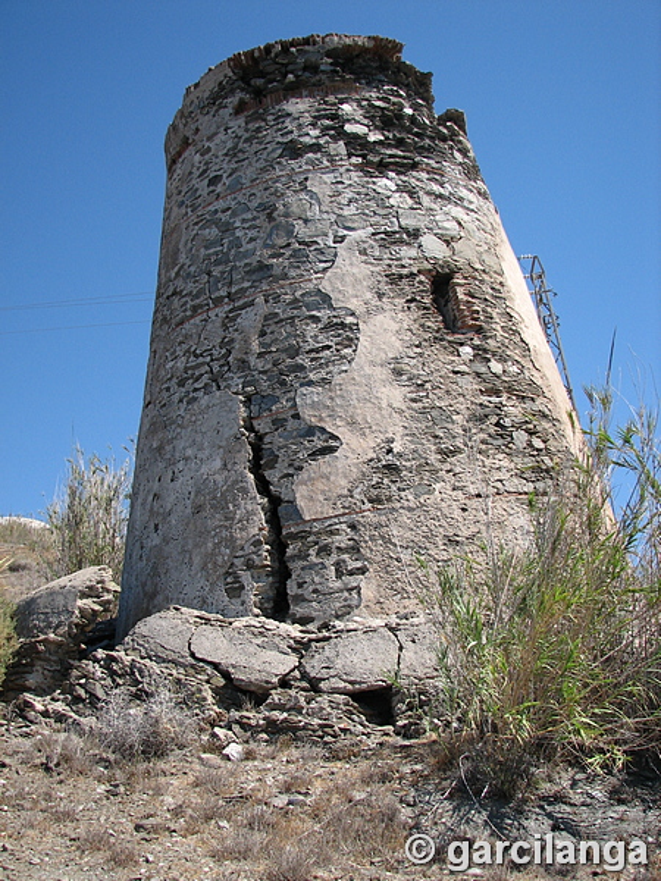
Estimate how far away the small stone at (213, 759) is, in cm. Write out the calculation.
Endpoints: (198, 758), (224, 762)
Real size: about 13.2 cm
Size in pixels = sqrt((224 - 198)^2 + (762 - 758)^2) = 26 px
Focal length: about 800 px
Depth = focal length * real size / size in pixels = 800 * 13.2 / 26 = 406.2 cm
